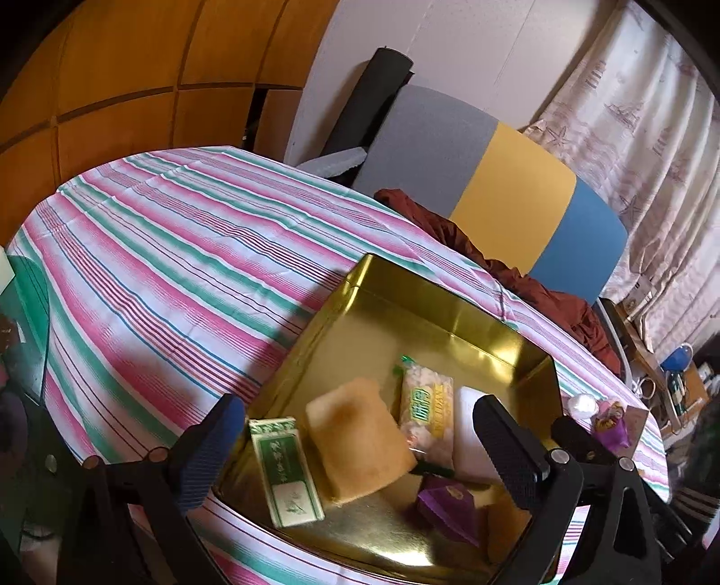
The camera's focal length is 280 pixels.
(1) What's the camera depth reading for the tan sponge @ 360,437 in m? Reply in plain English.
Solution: The tan sponge @ 360,437 appears at a camera distance of 0.159 m.
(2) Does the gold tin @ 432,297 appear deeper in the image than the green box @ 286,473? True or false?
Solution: True.
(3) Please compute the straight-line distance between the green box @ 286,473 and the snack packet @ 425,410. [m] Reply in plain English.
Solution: From the green box @ 286,473 to the snack packet @ 425,410 it is 0.125 m.
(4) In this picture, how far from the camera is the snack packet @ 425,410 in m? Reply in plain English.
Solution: From the viewpoint of this photo, the snack packet @ 425,410 is 0.217 m away.
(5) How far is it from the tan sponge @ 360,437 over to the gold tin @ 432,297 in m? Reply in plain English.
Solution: The real-world distance between the tan sponge @ 360,437 and the gold tin @ 432,297 is approximately 0.197 m.
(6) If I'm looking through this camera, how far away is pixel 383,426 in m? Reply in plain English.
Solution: The z-distance from the camera to pixel 383,426 is 0.168 m.
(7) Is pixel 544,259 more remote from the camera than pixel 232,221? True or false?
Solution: True.
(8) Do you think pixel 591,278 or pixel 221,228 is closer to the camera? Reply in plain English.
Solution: Of pixel 591,278 and pixel 221,228, the lower depth value goes to pixel 221,228.
